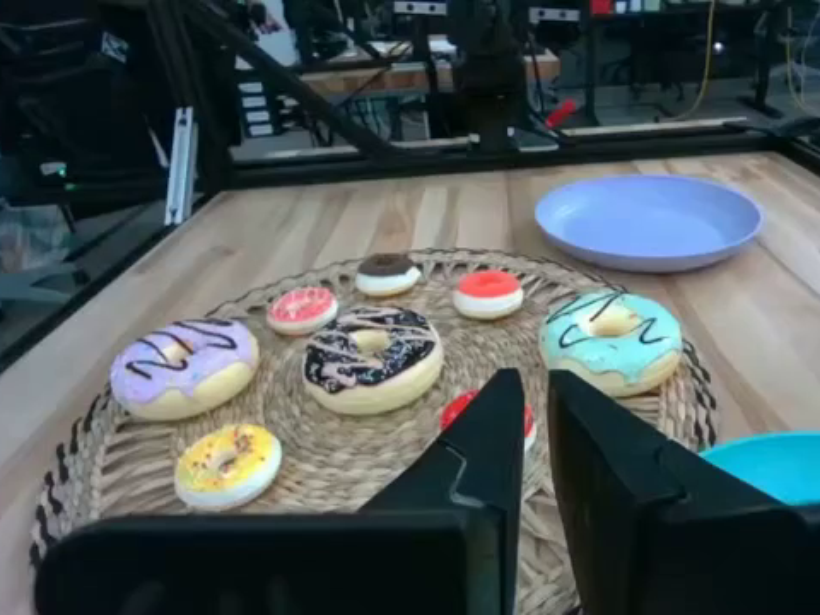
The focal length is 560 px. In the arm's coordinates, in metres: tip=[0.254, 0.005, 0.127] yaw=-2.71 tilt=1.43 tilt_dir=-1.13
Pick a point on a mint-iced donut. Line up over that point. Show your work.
Mint-iced donut: pixel (636, 349)
Spot straight below the gripper: below the picture
Offset right in the picture ≈ 0.058 m
Offset up in the picture ≈ 0.168 m
Picture right, in the arm's axes = (cos(yaw), sin(yaw)) = (cos(-2.71), sin(-2.71)) = (-0.908, -0.418)
Picture up, in the arm's axes = (-sin(yaw), cos(yaw)) = (0.418, -0.908)
Move = offset right × picture right + offset up × picture up = 0.058 × (-0.908, -0.418) + 0.168 × (0.418, -0.908) = (0.018, -0.177) m
Goal = tip + move = (0.254, 0.005) + (0.018, -0.177) = (0.272, -0.172) m
Length of the move = √(0.018² + (-0.177)²) = 0.178 m
Already lined up (within 0.02 m)? 0.178 ≥ 0.02, so no
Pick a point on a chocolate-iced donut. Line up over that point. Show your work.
Chocolate-iced donut: pixel (374, 359)
Spot straight below the gripper: below the picture
Offset right in the picture ≈ -0.086 m
Offset up in the picture ≈ 0.169 m
Picture right, in the arm's axes = (cos(yaw), sin(yaw)) = (cos(-2.71), sin(-2.71)) = (-0.908, -0.418)
Picture up, in the arm's axes = (-sin(yaw), cos(yaw)) = (0.418, -0.908)
Move = offset right × picture right + offset up × picture up = -0.086 × (-0.908, -0.418) + 0.169 × (0.418, -0.908) = (0.149, -0.118) m
Goal = tip + move = (0.254, 0.005) + (0.149, -0.118) = (0.403, -0.113) m
Length of the move = √(0.149² + (-0.118)²) = 0.190 m
Already lined up (within 0.02 m)? 0.190 ≥ 0.02, so no
